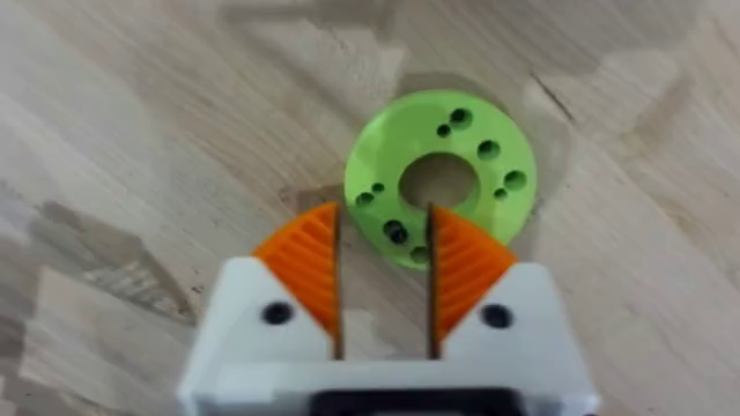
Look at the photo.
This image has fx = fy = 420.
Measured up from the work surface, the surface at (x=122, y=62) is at 0.000 meters.
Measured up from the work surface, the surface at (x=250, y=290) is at 0.121 meters.
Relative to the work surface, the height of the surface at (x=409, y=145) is 0.020 meters.
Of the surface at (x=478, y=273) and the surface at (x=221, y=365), the surface at (x=221, y=365) is higher.
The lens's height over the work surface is 0.205 meters.
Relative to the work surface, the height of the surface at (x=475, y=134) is 0.020 meters.
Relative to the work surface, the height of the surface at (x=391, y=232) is 0.016 meters.
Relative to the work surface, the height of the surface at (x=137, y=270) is 0.000 meters.
